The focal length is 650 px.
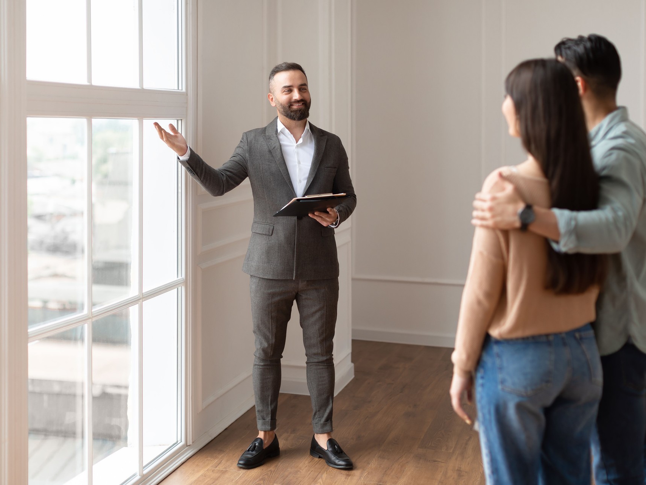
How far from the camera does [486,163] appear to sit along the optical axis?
4.57 metres

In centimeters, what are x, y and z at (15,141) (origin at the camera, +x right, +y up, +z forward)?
(-88, 29, 188)

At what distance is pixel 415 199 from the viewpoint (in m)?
4.77

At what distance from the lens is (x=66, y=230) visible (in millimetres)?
2138

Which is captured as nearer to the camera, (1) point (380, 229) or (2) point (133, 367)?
(2) point (133, 367)

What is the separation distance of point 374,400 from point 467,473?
987 millimetres

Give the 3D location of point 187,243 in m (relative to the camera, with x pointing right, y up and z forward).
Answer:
(-0.59, -0.01, 2.86)

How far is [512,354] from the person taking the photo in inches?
55.7

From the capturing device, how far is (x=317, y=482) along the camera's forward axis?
8.81 ft

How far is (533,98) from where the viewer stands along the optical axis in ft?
4.48

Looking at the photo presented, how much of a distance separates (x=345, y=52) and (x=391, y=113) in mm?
970

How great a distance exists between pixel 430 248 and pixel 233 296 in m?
1.96

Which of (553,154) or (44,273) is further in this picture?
(44,273)

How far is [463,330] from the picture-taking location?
1472mm

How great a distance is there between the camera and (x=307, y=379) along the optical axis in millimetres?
2965

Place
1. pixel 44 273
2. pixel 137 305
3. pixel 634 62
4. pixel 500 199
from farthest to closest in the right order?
pixel 634 62 > pixel 137 305 > pixel 44 273 > pixel 500 199

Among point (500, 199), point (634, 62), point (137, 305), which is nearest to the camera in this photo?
point (500, 199)

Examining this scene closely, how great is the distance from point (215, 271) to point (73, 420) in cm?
106

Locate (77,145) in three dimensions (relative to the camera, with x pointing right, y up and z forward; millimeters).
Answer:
(-812, 320, 2173)

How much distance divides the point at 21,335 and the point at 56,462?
19.2 inches

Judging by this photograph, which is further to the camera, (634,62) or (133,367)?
(634,62)

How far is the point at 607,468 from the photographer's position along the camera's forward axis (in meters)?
1.68

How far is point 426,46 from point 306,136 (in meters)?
2.17
